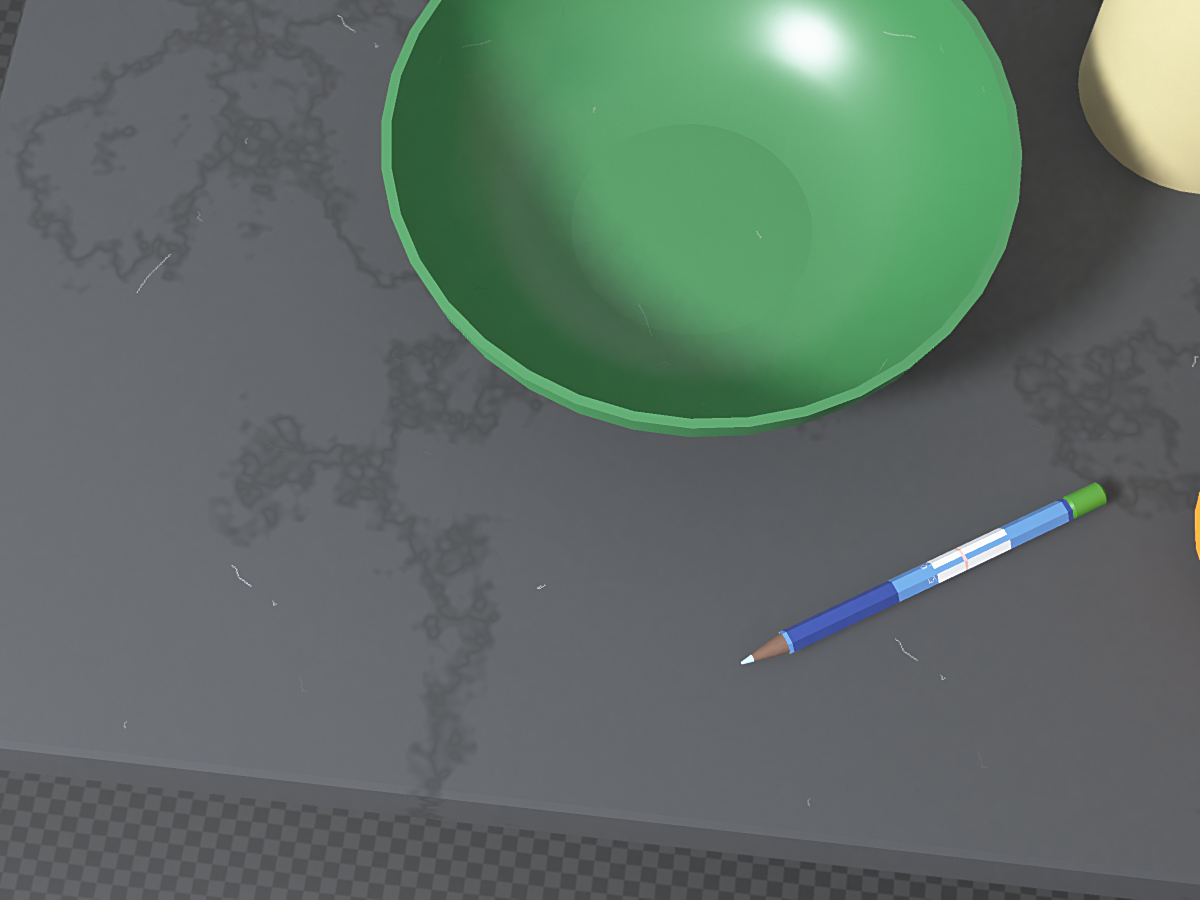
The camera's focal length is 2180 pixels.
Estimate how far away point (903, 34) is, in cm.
70.1
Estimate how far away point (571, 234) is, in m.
0.71
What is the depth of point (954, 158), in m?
0.69
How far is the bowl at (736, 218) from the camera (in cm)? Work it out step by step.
Real size ≈ 18.4 cm
Opposite edges: (392, 218), (1013, 218)
Size in pixels = 1013 − 392 = 621 px
Depth = focal length × real size / size in pixels = 2180 × 18.4 / 621 = 64.6 cm
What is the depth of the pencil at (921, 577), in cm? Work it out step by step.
Real size ≈ 12.5 cm
Opposite edges: (741, 663), (1104, 491)
Size in pixels = √((1104 − 741)² + (663 − 491)²) = 402 px
Depth = focal length × real size / size in pixels = 2180 × 12.5 / 402 = 67.8 cm
